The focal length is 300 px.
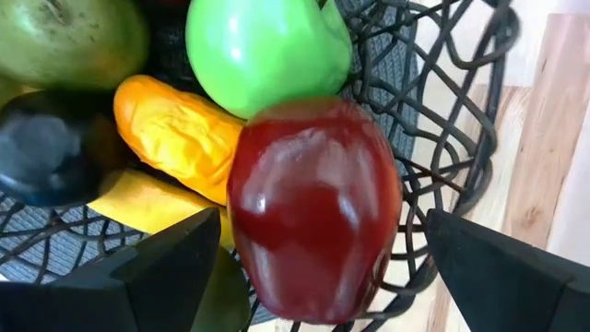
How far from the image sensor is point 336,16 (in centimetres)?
13.3

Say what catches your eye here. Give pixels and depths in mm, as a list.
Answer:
- black fruit (46, 151): 133 mm
- green apple (263, 51): 118 mm
- dark red apple (313, 203): 101 mm

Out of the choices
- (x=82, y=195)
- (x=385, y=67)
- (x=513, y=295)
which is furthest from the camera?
(x=385, y=67)

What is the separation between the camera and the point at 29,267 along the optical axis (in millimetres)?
217

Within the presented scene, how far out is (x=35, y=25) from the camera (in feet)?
0.363

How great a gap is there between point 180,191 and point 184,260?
10.0cm

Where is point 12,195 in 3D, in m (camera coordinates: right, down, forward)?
(-0.129, 0.012, 0.134)

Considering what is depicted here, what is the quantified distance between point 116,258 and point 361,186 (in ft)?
0.244

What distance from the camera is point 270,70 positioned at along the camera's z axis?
0.122 meters

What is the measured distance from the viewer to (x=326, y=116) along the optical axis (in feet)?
0.364

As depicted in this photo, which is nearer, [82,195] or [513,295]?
[513,295]

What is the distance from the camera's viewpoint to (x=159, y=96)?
146 millimetres

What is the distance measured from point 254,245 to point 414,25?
0.569 feet

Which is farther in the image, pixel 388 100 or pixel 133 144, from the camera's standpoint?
pixel 388 100

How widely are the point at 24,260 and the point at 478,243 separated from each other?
0.280 metres

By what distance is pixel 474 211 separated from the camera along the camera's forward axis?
228 mm

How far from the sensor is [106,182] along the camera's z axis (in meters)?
0.151

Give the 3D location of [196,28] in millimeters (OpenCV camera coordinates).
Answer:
(-42, -59, 123)
